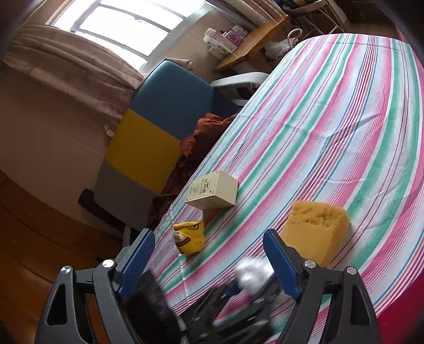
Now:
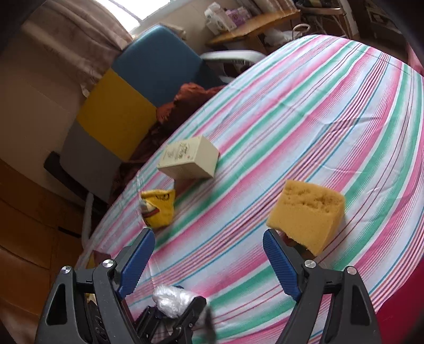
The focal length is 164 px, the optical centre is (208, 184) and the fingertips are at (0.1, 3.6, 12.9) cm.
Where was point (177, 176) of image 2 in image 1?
[204, 207]
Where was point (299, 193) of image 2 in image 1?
[303, 212]
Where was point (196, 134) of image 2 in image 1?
[217, 166]
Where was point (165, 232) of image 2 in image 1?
[197, 258]
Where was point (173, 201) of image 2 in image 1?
[203, 230]
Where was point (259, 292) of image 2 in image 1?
[277, 303]
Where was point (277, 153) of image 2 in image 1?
[287, 176]
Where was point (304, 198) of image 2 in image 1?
[308, 217]
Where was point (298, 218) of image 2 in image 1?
[302, 236]
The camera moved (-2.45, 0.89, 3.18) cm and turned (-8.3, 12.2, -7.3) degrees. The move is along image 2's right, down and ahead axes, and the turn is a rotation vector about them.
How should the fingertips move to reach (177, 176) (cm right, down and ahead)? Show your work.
Match in image 1: (204, 207)
Lens distortion: too large to triangulate
Depth by eye ≈ 30.0 cm
Right of the camera ≈ -5.8 cm
Down from the camera ≈ -1.6 cm
From the fingertips = (right, down, depth) - fingertips = (-5.8, -1.6, 30.0) - (0.1, 3.6, 12.9) = (-5.9, -5.2, 17.1) cm
Between the fingers? no
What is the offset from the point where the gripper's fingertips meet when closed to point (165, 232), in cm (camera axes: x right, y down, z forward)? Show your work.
Match in image 1: (197, 258)
Lens distortion: too large to triangulate
Depth by eye ≈ 27.4 cm
Right of the camera ≈ -7.6 cm
Down from the camera ≈ 8.4 cm
From the fingertips = (right, down, depth) - fingertips = (-7.6, 8.4, 27.4) - (0.1, 3.6, 12.9) = (-7.7, 4.8, 14.5) cm
Between the fingers? no
